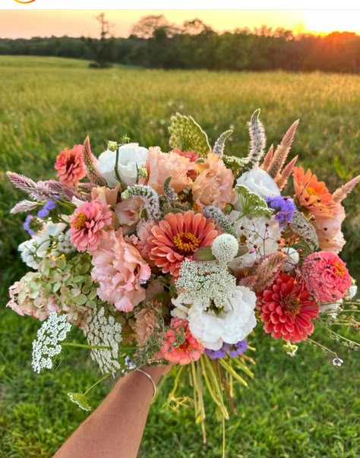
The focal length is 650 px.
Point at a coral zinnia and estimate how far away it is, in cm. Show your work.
Position in the image: (178, 239)
Edge pixels: (150, 259), (210, 219)
Apparent size = sqrt((210 - 150)**2 + (259 - 219)**2) = 72 px
Real size ~ 8.0 cm
Distance = focal length * real size / apparent size = 650 * 8.0 / 72 = 72.2 cm
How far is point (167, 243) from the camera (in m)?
0.717
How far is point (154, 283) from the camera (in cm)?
78.2
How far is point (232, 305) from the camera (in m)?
0.735
